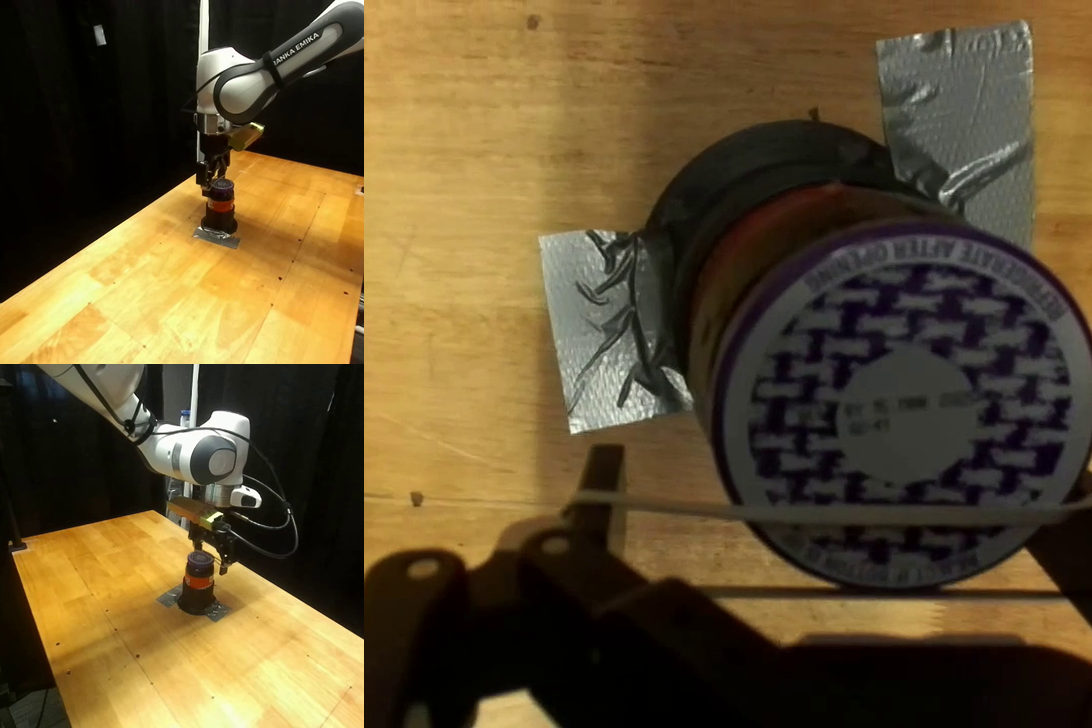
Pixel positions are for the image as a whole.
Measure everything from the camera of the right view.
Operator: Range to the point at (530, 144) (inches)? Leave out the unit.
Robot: 9
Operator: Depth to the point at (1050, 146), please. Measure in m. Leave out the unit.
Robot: 0.25
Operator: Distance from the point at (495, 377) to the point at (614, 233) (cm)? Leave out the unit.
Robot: 7
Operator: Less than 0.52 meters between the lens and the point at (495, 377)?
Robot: Yes.
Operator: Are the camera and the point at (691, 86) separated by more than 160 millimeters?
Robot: Yes.
